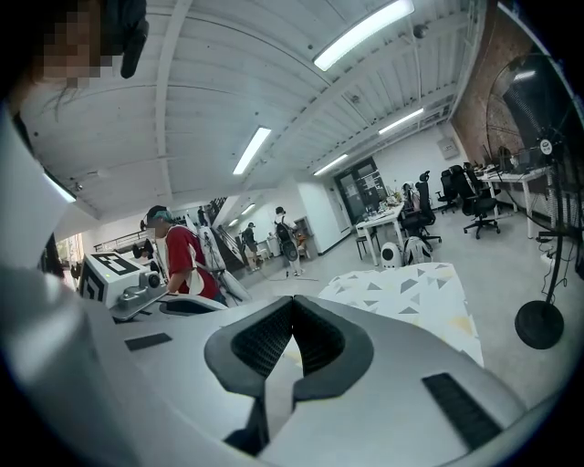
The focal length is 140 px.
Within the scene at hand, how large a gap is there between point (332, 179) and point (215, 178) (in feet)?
15.57

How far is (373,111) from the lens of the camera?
2.35m

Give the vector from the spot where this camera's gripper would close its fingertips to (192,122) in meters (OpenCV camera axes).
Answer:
(-1.428, -1.605, 1.323)

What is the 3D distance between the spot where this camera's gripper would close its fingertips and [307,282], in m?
2.94

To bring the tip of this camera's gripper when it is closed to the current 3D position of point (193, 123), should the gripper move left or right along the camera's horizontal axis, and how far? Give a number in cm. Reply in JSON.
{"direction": "left", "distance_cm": 141.7}

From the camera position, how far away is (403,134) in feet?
10.92

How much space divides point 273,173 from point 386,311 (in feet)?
14.91

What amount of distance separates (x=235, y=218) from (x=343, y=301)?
5.15m

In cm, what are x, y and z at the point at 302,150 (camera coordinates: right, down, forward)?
(28.5, -220.9, 348.4)

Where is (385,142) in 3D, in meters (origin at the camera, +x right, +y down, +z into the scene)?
(3.248, -3.061, 3.815)

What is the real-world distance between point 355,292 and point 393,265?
162.1cm

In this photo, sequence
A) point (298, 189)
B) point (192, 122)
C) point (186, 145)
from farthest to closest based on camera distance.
1. point (298, 189)
2. point (186, 145)
3. point (192, 122)

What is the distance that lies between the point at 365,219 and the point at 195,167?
3.55 m

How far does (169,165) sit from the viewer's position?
1.99 metres

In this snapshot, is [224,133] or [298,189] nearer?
[224,133]

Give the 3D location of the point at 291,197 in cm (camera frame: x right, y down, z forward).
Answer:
(-1.9, -114.0, 467.9)

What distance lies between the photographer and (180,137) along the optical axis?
1561 mm

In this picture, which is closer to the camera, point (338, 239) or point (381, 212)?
point (381, 212)

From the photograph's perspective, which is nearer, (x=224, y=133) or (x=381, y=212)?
(x=224, y=133)

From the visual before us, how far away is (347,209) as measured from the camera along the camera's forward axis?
5.71 meters

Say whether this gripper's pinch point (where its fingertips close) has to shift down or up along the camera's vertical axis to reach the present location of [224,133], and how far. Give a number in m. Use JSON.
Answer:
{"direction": "up", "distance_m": 1.708}

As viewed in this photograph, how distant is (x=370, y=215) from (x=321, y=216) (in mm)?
2400

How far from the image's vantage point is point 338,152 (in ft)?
12.89

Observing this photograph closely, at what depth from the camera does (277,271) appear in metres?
4.48

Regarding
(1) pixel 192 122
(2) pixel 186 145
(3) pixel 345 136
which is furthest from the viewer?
(3) pixel 345 136

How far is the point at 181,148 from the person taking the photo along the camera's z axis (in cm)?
177.5

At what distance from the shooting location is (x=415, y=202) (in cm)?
260.5
